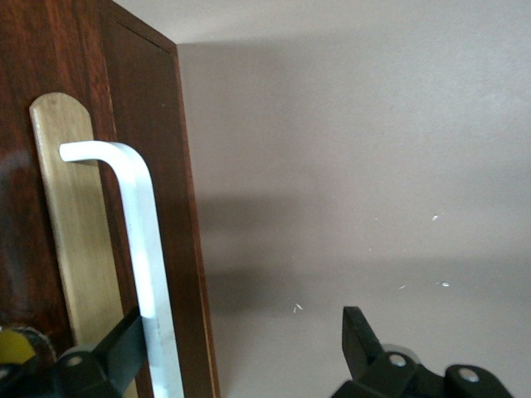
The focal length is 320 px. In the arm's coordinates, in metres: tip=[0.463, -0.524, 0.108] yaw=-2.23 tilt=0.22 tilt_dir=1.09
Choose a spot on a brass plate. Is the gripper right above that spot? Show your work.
Brass plate: at (70, 232)
Where the gripper would land: (285, 257)
Gap right in the image ≈ -0.066 m
Gap up in the image ≈ 0.054 m
Image right, in the arm's axes = (cos(yaw), sin(yaw)) = (cos(-2.23), sin(-2.23)) = (-0.612, -0.790)
Image up, in the arm's axes = (-sin(yaw), cos(yaw)) = (0.790, -0.612)
Move = gap right * image right + gap up * image up = -0.066 * (-0.612, -0.790) + 0.054 * (0.790, -0.612) = (0.083, 0.019) m
Target = tip + move = (0.463, -0.524) + (0.083, 0.019) = (0.546, -0.505) m
Length of the move = sqrt(0.083^2 + 0.019^2) = 0.085 m
Lined up (within 0.02 m)? 0.085 >= 0.02, so no
